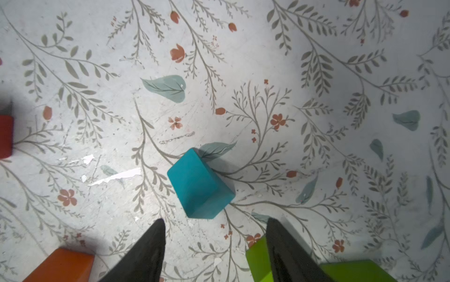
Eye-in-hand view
1. Is the teal block at (204,194) further left than the gripper is? Write 1 for yes and 0 for no.
1
2. how much further forward from the gripper tips to the teal block at (204,194)
Give it in centimeters.
I'd say 1.9 cm.
3. How long is a straight line from the fingertips to the orange block at (68,265)? Give it in centimeters.
It's 12.4 cm.
